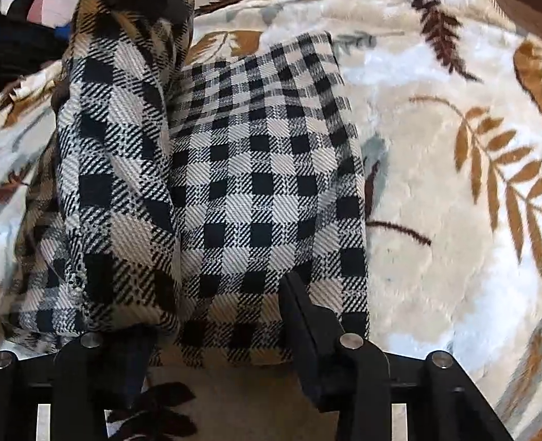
Tell me the distance from the viewpoint to point (x=389, y=315). approx. 5.9 inches
Work out how far point (x=1, y=37) is from the camera's viewpoint. approx. 3.7 inches
Point (x=472, y=249) or point (x=319, y=17), farther from camera? point (x=319, y=17)
From this vantage point, how far off is point (x=106, y=1)? approx. 3.9 inches
Report the depth value at point (x=94, y=84). approx. 3.7 inches
In this picture, how far from the camera is point (x=137, y=69)? approx. 4.3 inches
Say how far point (x=319, y=17) is from point (x=137, y=69). approx. 12.5 inches
